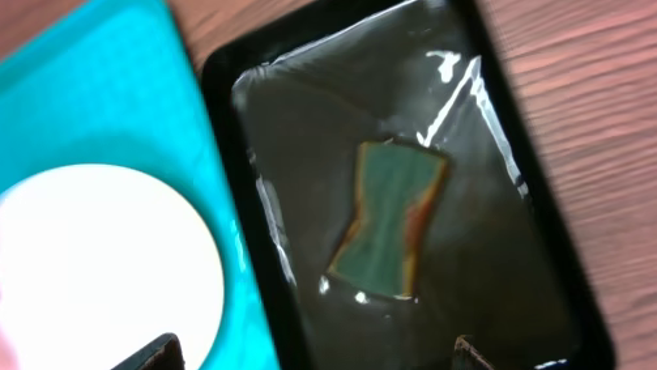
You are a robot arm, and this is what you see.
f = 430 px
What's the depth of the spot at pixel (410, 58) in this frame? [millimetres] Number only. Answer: 294
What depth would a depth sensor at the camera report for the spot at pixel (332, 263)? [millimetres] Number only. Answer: 297
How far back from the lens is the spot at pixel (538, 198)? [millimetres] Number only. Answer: 266
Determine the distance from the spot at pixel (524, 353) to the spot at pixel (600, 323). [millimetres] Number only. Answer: 48
